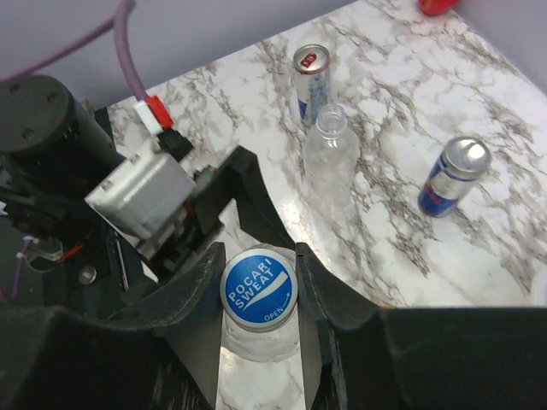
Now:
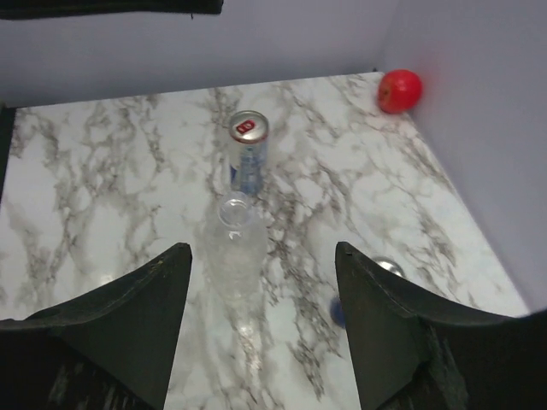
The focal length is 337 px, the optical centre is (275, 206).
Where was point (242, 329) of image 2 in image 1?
[345, 235]
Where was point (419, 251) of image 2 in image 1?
[492, 137]
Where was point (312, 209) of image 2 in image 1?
[380, 124]
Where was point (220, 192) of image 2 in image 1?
[294, 130]
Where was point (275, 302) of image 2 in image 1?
[368, 209]
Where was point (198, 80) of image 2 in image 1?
[244, 39]
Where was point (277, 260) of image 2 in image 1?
[360, 174]
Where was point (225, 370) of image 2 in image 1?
[339, 268]
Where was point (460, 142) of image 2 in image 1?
[517, 19]
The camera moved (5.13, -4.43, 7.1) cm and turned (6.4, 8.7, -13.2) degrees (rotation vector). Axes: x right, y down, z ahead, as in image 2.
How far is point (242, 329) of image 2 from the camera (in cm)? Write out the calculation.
Match in image 1: (345, 235)
Lens distortion: small
With the camera's turn undone = (345, 235) rotated by (-6.4, -8.7, 13.2) degrees = (281, 282)
Parallax in y = 282 - 329 = -47 px
Pixels from centre = 282 - 206 = 76 px
Depth = (focal length * move down - pixels from centre * move ahead) / parallax = (337 * (-4.43) - 76 * 7.1) / (-47) = (-1492.91 - 539.6) / (-47) = -2032.51 / (-47) = 43.2 cm
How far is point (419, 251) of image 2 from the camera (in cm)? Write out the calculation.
Match in image 1: (492, 137)
Lens distortion: small
With the camera's turn undone = (492, 137) rotated by (-6.4, -8.7, 13.2) degrees = (429, 220)
Parallax in y = 220 - 251 = -31 px
Pixels from centre = 220 - 206 = 14 px
Depth = (focal length * move down - pixels from centre * move ahead) / parallax = (337 * (-4.43) - 14 * 7.1) / (-31) = (-1492.91 - 99.4) / (-31) = -1592.31 / (-31) = 51.4 cm
